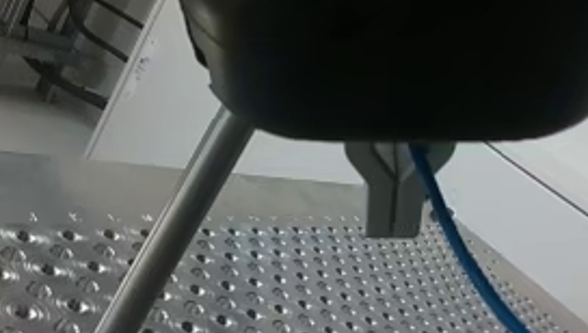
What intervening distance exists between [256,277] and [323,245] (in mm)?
89

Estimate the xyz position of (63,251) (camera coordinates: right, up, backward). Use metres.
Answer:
(-0.091, -0.034, -0.269)

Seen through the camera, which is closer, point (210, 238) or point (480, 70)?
point (480, 70)

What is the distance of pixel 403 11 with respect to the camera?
74 millimetres

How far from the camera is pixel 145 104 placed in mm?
1611

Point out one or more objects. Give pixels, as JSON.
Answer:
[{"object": "blue cable", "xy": [498, 303]}]

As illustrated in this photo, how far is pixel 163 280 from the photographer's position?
204mm

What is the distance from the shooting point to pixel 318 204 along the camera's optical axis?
18.63 inches

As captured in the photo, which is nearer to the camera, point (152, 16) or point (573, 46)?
point (573, 46)

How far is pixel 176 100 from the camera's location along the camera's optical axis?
1.549 metres

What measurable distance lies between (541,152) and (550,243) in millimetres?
232

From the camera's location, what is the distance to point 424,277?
45.4cm

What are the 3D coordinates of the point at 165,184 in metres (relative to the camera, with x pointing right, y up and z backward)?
(-0.070, -0.010, -0.367)

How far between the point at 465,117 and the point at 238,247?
27.7 cm

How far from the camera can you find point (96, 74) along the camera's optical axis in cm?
202.6

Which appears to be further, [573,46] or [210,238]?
[210,238]

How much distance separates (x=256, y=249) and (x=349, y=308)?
60 mm

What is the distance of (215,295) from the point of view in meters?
0.296
